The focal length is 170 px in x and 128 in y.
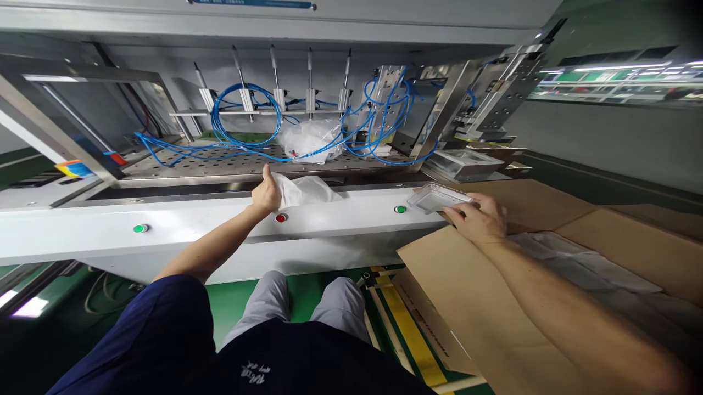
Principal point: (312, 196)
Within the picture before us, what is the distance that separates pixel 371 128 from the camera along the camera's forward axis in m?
0.669

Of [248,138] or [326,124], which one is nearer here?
[326,124]

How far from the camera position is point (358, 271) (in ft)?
4.238

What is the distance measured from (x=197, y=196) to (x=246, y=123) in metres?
0.689

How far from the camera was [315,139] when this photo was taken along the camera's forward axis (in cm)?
67.4

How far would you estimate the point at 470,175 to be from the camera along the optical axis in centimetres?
61.6

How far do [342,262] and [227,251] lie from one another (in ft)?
2.891

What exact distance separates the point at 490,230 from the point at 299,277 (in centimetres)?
116.9

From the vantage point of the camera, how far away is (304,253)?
0.925 meters

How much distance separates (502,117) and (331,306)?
0.988 meters

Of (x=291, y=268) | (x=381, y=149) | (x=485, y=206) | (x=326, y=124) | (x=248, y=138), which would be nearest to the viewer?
(x=485, y=206)

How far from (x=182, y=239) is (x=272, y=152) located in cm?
52.8

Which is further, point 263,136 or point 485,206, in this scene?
point 263,136

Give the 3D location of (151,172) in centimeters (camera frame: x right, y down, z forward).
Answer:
(-55.1, -10.9, 58.9)

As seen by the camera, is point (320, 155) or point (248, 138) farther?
point (248, 138)

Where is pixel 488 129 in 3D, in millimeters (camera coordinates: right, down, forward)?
(555, -281, 541)

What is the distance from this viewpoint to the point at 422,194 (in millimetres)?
497

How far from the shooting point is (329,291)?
705mm

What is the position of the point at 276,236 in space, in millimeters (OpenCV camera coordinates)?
(-102, 152, 490)

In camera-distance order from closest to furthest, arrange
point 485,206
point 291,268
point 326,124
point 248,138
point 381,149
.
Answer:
point 485,206 < point 326,124 < point 381,149 < point 248,138 < point 291,268

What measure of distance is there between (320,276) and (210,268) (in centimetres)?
111.6

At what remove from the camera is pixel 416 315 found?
2.293 feet

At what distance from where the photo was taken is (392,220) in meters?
0.534
